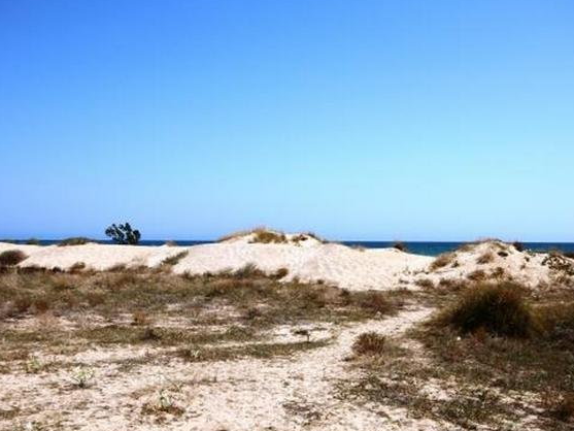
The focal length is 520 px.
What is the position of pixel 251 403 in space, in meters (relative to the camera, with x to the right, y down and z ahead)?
(-0.54, 2.87, 7.89)

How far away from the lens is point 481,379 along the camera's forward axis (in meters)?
9.67

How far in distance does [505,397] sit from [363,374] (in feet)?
8.12

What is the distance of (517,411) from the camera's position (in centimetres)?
796

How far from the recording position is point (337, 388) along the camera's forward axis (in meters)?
8.91

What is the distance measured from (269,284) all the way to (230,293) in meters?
3.16

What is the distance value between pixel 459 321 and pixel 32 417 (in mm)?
10671

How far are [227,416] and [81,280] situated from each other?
18.0 meters

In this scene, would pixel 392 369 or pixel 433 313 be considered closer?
pixel 392 369

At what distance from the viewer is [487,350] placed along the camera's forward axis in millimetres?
11924

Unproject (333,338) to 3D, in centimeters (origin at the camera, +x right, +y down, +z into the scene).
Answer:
(119, 316, 1332)

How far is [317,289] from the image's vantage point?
22221mm

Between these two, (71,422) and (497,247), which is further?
(497,247)

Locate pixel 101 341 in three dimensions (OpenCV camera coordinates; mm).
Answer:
(-4391, 2993, 12200)

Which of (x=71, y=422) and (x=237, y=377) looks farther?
(x=237, y=377)

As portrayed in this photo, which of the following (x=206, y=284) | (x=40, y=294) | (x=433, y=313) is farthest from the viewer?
(x=206, y=284)

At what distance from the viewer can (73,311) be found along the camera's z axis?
16456mm

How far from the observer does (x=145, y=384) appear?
872cm

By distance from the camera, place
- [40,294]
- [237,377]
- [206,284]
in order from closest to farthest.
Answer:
[237,377] < [40,294] < [206,284]

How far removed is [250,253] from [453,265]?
11.7 m

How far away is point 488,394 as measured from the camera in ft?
28.8

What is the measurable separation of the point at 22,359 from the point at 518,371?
32.1ft

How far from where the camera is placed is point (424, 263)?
31654 millimetres
